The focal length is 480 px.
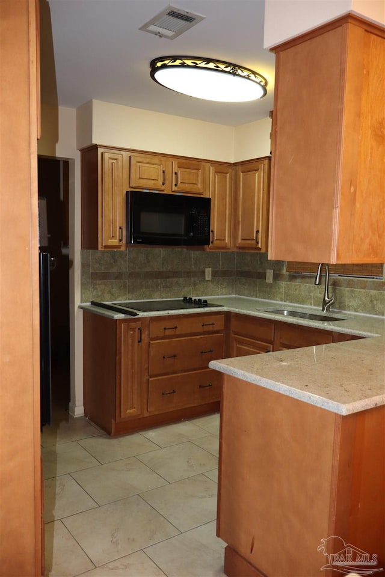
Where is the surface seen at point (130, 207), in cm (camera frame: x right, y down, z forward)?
(-47, -61, 361)

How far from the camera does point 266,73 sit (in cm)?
294

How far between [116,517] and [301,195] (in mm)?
1856

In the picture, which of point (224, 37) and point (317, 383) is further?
point (224, 37)

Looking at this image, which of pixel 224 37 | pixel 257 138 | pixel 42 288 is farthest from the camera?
pixel 257 138

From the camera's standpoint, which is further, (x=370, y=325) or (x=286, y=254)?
(x=370, y=325)

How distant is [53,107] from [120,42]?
1.38 metres

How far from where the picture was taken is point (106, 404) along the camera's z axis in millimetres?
3586

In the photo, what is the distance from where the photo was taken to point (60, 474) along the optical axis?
2.92 m

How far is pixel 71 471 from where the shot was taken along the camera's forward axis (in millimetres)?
2961

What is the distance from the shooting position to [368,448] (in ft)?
5.49

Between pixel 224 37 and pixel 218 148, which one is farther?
pixel 218 148

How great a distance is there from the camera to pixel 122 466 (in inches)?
120

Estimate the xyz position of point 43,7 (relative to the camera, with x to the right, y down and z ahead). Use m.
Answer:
(-0.66, -1.23, 2.11)

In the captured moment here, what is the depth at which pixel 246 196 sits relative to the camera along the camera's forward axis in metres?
4.15

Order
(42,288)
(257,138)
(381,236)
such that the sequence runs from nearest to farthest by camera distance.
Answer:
1. (42,288)
2. (381,236)
3. (257,138)

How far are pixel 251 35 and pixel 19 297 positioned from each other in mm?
1788

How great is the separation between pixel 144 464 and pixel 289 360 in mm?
1511

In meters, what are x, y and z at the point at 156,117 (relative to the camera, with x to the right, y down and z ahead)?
(-0.29, -1.35, 3.79)

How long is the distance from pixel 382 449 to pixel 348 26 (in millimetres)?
1532

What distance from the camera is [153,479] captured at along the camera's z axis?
2.89 meters

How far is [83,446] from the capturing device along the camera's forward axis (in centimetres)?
334

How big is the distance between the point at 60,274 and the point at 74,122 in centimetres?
182
